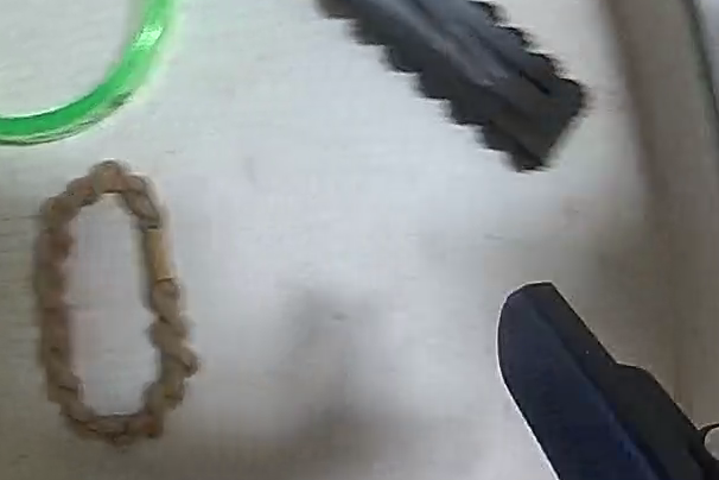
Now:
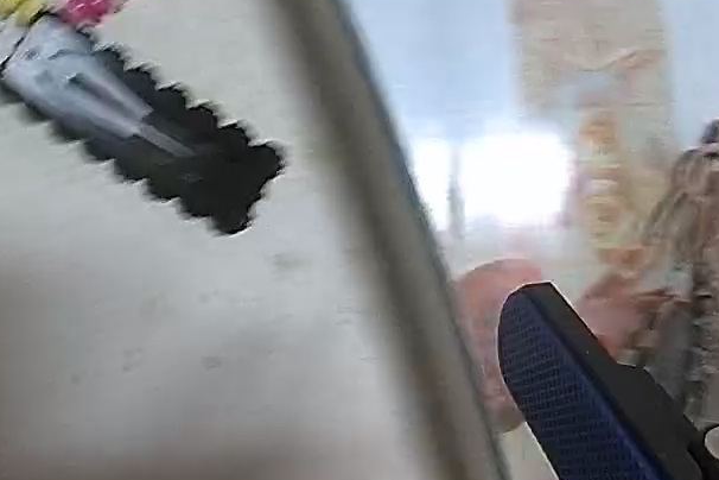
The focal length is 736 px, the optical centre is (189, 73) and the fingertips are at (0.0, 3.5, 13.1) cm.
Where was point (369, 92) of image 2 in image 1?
[696, 46]
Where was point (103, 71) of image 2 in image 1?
out of view
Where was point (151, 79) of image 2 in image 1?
out of view
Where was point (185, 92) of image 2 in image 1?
[498, 10]
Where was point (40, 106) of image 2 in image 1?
out of view
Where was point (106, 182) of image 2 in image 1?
[406, 95]
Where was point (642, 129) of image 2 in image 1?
out of view
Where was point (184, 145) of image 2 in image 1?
[493, 67]
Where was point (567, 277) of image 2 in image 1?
out of view
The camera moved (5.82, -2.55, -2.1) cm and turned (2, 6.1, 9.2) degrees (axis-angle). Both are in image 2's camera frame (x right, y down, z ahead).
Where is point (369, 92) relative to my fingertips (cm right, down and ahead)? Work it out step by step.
In image 1: (696, 46)
Lens distortion: too large to triangulate
Estimated depth ~ 17.9 cm
Right of the camera = (x - centre x) * depth / focal length = (369 - 189) * 17.9 / 736 = 4.4 cm
Down from the camera = (y - centre y) * depth / focal length = (92 - 73) * 17.9 / 736 = 0.5 cm
From the fingertips = (right, down, depth) - fingertips = (4.4, 0.5, 17.9) - (0.0, 3.5, 13.1) = (4.4, -3.0, 4.8) cm
Would closing now pinch that exact spot? no
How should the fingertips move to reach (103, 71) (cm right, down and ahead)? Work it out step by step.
In image 1: out of view, so can't triangulate
Estimated depth ~ 20.4 cm
Right of the camera = (x - centre x) * depth / focal length = (103 - 189) * 20.4 / 736 = -2.4 cm
Down from the camera = (y - centre y) * depth / focal length = (71 - 73) * 20.4 / 736 = -0.1 cm
From the fingertips = (right, down, depth) - fingertips = (-2.4, -0.1, 20.4) - (0.0, 3.5, 13.1) = (-2.4, -3.6, 7.3) cm
Would closing now pinch that exact spot? no
